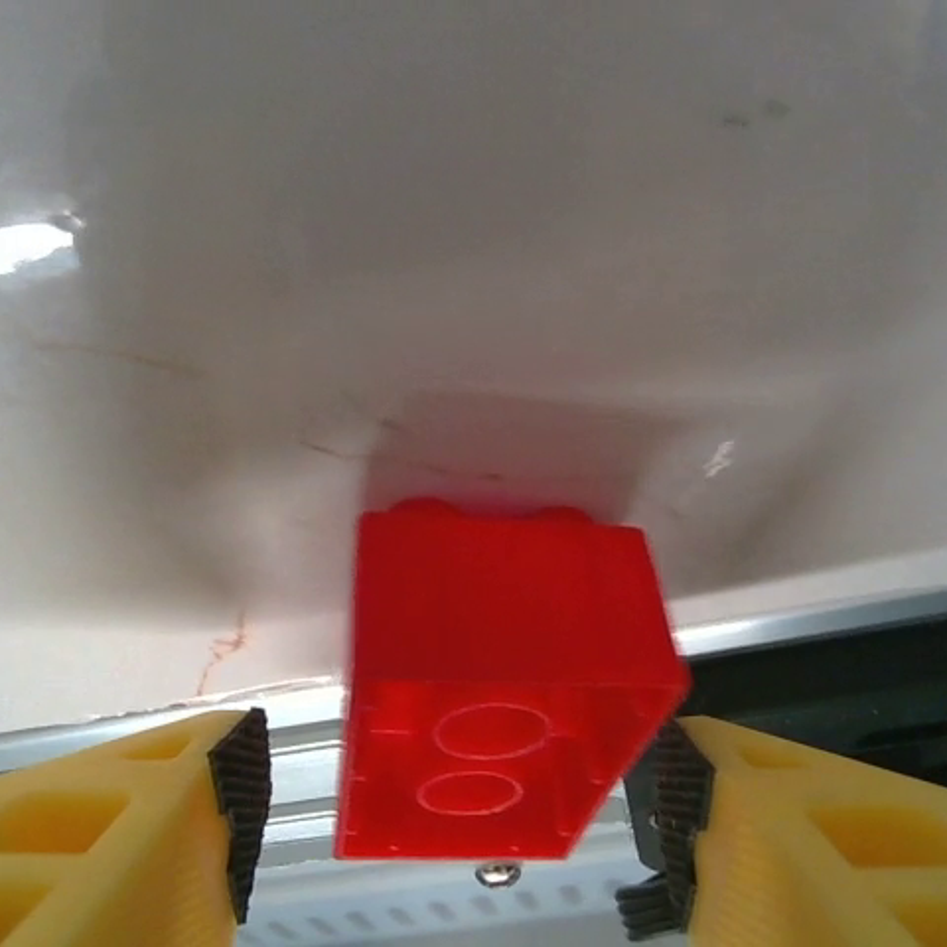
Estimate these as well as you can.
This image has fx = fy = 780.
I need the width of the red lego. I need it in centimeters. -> 3.2 centimeters
